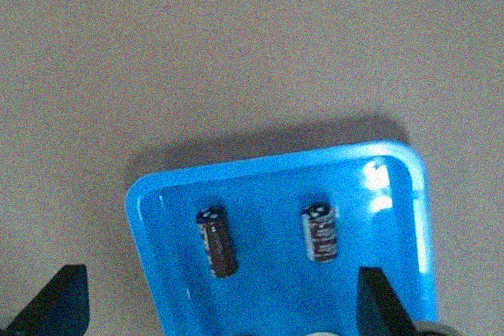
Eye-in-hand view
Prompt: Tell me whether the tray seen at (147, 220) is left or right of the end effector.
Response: left

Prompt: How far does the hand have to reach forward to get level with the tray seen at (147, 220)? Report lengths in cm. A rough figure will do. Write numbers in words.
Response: twenty-five centimetres

